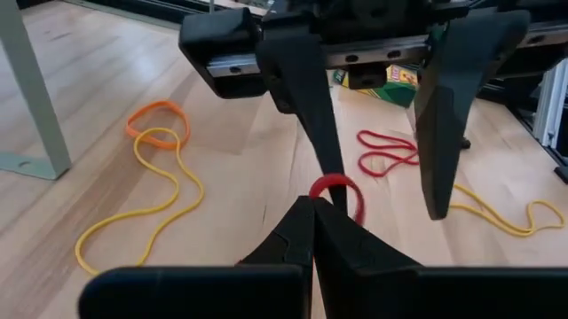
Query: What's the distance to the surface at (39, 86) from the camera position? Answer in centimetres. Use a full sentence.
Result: Looking through the camera, the surface at (39, 86) is about 16.2 centimetres away.
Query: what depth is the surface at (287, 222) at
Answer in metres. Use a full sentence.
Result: From the lens, the surface at (287, 222) is about 0.081 metres away.
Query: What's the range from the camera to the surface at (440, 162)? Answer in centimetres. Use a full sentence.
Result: From the viewpoint of this photo, the surface at (440, 162) is 11.1 centimetres away.
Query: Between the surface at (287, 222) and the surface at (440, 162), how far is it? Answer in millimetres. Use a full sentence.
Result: The distance from the surface at (440, 162) to the surface at (287, 222) is 69 millimetres.
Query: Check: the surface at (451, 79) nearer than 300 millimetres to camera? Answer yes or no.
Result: Yes.
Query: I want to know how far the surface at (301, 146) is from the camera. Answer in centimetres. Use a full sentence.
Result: In camera coordinates, the surface at (301, 146) has a depth of 28.1 centimetres.
